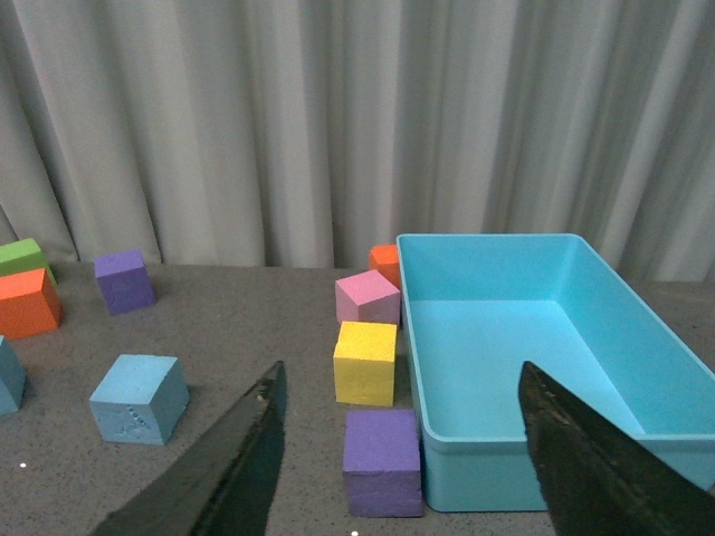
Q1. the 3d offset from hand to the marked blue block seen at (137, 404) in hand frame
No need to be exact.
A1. Left: 0.20 meters, down: 0.23 meters, forward: 0.20 meters.

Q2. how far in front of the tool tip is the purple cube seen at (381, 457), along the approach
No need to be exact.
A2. Around 0.15 meters.

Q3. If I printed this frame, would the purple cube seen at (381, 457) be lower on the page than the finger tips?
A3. Yes.

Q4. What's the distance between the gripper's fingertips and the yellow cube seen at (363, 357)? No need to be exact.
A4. Around 0.34 meters.

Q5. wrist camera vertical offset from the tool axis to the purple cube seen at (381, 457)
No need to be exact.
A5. Down: 0.22 meters.

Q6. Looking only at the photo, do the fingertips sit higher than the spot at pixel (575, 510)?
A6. Yes.

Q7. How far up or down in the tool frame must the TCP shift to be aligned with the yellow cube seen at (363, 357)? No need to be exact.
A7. Down: 0.22 meters.

